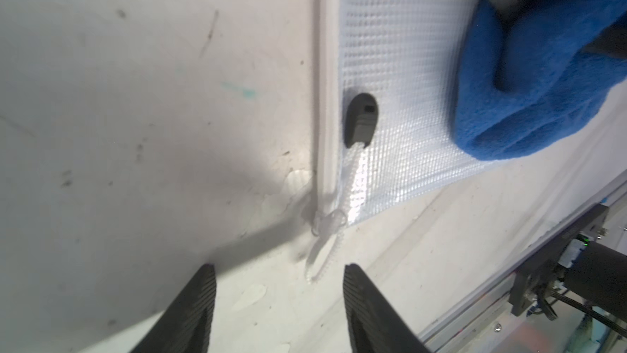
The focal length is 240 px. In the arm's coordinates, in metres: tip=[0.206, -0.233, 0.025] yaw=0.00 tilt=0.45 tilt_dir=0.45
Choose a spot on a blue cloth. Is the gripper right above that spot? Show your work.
Blue cloth: pixel (533, 86)
Where the gripper would land: (274, 255)
Offset right in the picture ≈ 0.095 m
Offset up in the picture ≈ 0.069 m
Picture right, in the arm's axes = (cos(yaw), sin(yaw)) = (cos(0.00), sin(0.00)) = (1.000, 0.000)
Picture up, in the arm's axes = (-sin(yaw), cos(yaw)) = (0.000, 1.000)
Move = offset right · picture right + offset up · picture up = 0.095 · (1.000, 0.000) + 0.069 · (0.000, 1.000) = (0.095, 0.069) m
Target = tip + move = (0.206, -0.233) + (0.095, 0.069) = (0.301, -0.164) m
Distance to move = √(0.095² + 0.069²) = 0.117 m
Lined up (within 0.02 m)? 0.117 ≥ 0.02, so no
